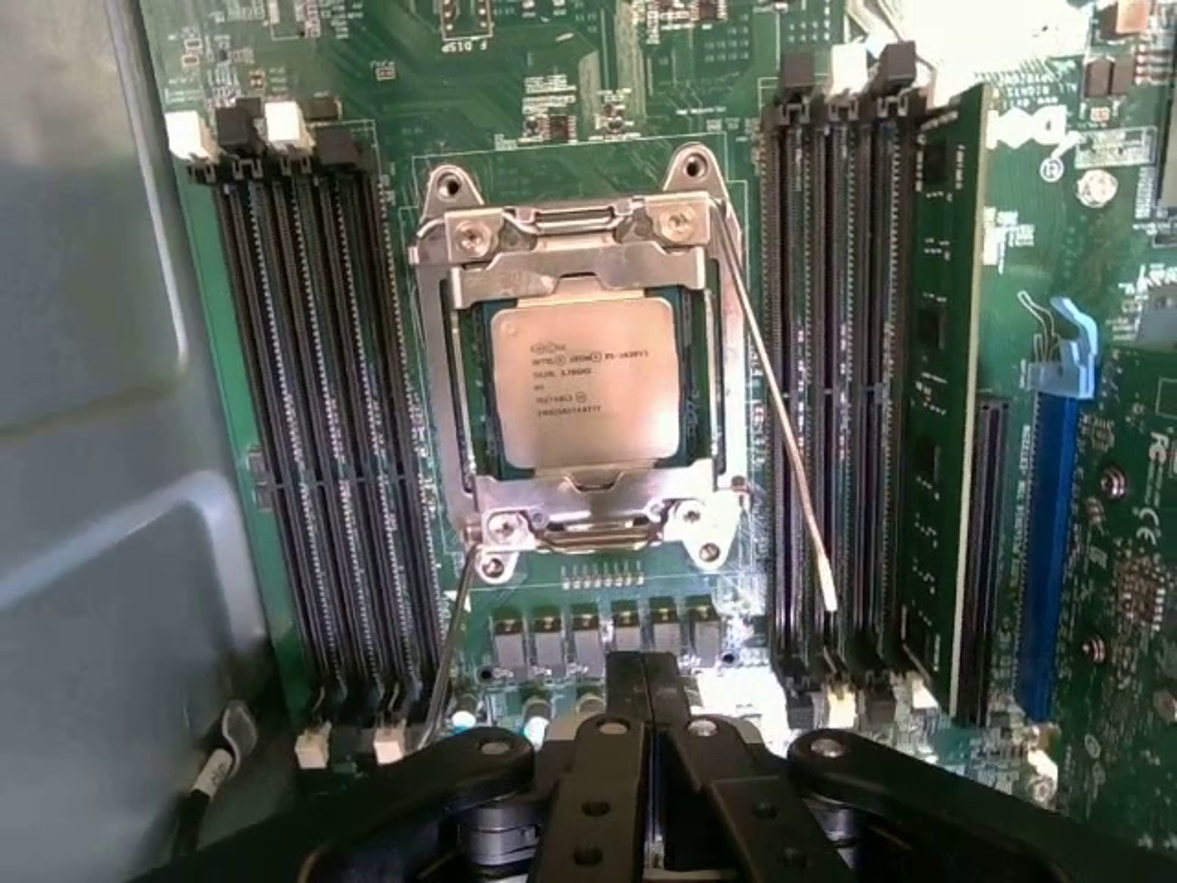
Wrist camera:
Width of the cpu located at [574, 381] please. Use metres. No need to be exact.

About 0.04 m

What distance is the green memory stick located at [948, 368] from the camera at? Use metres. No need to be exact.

About 0.15 m

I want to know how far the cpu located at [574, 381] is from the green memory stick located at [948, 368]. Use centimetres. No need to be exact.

About 8 cm

